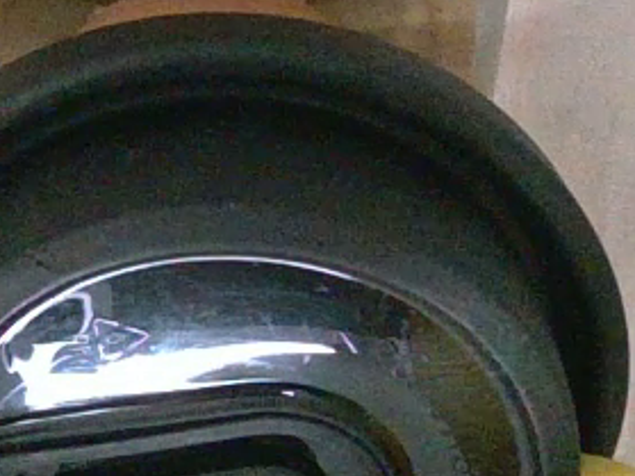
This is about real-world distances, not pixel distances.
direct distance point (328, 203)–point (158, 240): 1.5 cm
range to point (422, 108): 8.1 cm
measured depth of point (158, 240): 7.1 cm
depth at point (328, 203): 7.5 cm
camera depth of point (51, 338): 7.3 cm
